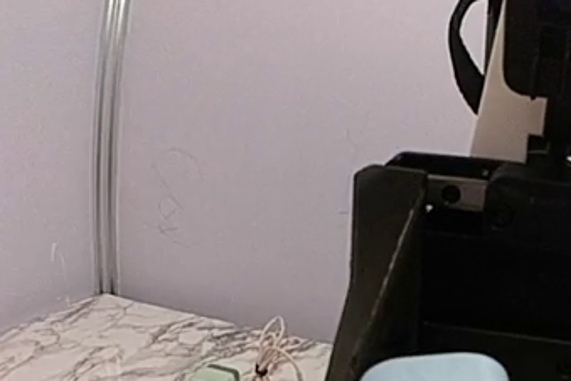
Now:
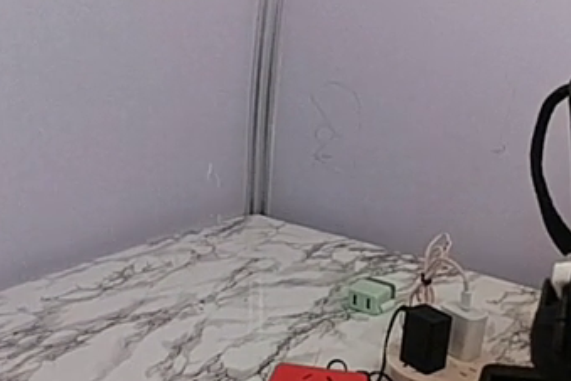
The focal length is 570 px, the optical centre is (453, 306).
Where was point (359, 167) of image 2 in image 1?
[204, 239]
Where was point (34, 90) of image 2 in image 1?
out of view
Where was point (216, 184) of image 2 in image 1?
[61, 265]
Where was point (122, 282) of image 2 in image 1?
out of view
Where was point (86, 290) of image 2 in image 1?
out of view
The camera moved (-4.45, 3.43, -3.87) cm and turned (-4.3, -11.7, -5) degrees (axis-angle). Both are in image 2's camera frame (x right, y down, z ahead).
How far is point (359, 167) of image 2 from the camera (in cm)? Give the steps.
Same point in image 1: (204, 239)
Lens distortion: too large to triangulate
Estimated depth ~ 91.1 cm
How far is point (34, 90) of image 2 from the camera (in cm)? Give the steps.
Same point in image 1: out of view, so can't triangulate
Estimated depth ~ 55.5 cm
